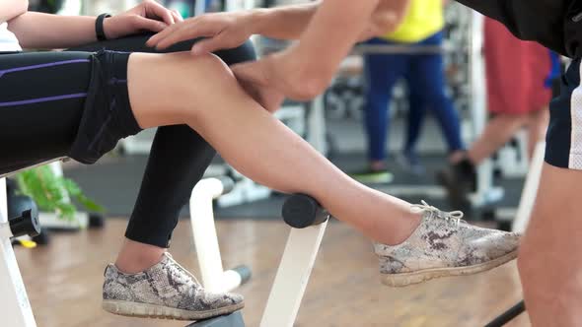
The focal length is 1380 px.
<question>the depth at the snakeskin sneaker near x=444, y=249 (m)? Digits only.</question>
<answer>2.43</answer>
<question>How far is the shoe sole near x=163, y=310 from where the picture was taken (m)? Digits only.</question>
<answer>2.63</answer>
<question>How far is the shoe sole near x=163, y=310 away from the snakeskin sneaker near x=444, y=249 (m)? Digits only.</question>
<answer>0.56</answer>
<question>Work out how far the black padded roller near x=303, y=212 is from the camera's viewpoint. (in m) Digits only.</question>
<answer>2.39</answer>
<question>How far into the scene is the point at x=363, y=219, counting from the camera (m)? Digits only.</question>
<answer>2.42</answer>
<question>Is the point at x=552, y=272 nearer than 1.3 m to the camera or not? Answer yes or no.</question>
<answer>no</answer>
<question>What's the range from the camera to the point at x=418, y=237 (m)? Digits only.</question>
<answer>2.44</answer>
